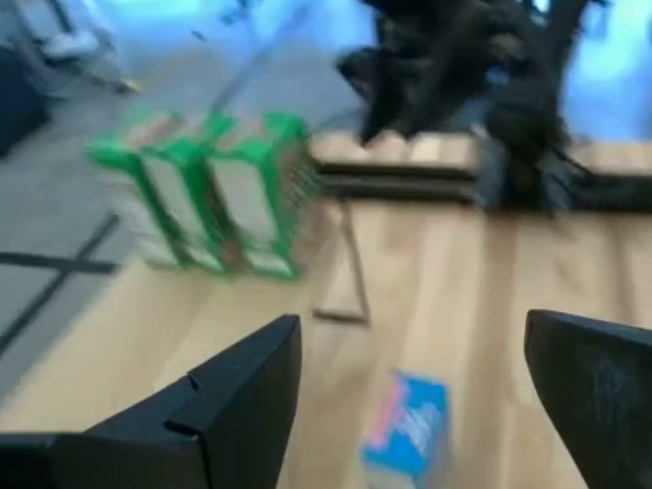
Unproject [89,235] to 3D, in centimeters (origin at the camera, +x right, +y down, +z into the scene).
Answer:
(-106.3, -4.0, 230.9)

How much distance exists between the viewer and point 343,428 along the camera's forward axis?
0.469 m

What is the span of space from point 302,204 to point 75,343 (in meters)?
0.212

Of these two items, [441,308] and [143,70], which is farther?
[143,70]

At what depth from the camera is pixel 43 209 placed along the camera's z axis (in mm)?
2558

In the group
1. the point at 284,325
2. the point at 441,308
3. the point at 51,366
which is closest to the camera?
the point at 284,325

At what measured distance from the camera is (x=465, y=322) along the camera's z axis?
0.535 m

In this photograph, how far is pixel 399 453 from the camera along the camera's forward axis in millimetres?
317

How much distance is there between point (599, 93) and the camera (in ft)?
8.184

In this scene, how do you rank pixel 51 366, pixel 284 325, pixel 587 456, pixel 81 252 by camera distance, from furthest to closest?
pixel 81 252 → pixel 51 366 → pixel 284 325 → pixel 587 456

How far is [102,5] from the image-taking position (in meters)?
5.011

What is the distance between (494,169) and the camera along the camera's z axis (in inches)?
26.84

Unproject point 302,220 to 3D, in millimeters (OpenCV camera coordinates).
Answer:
(-18, -20, 405)

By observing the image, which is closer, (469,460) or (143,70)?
(469,460)

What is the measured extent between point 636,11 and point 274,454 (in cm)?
418.8

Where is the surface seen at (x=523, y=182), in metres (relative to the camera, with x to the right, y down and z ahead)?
(0.263, -0.083, 0.638)

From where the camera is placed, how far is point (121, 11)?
5.039 m

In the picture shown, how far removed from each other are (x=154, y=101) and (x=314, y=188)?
128.50 inches

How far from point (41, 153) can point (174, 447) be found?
3469 millimetres

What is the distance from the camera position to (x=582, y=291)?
0.534 metres

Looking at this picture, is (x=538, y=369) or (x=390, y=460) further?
(x=390, y=460)

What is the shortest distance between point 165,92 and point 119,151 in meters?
3.332

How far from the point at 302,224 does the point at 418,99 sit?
0.440 ft
